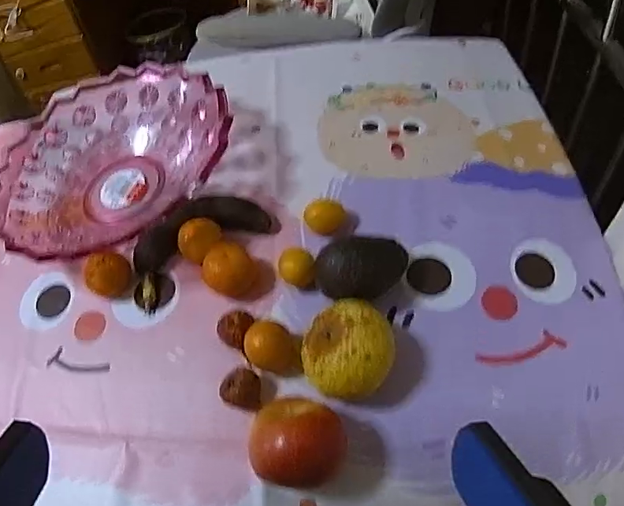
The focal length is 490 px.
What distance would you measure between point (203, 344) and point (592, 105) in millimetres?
607

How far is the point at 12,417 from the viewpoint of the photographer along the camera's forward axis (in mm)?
363

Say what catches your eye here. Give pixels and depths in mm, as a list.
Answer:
- blackened banana (235, 211): 439 mm

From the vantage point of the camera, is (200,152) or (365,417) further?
(200,152)

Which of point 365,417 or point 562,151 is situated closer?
point 365,417

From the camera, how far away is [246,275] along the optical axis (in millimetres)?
398

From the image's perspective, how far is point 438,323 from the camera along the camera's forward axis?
1.270 feet

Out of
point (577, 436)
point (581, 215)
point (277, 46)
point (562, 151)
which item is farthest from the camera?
point (277, 46)

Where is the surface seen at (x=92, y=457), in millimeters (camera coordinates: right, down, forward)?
(-178, 169, 341)

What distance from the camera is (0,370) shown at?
390mm

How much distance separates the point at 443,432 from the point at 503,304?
123 mm

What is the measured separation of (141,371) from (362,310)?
0.195 meters

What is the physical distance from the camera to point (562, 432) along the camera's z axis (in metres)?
0.325

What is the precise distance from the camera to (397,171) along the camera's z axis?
0.481 m

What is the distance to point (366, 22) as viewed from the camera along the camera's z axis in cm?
89.6

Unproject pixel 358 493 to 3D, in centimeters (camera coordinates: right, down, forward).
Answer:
(3.7, 17.3, 31.8)

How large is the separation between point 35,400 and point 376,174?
396 mm

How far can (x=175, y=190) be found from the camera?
48.0 cm
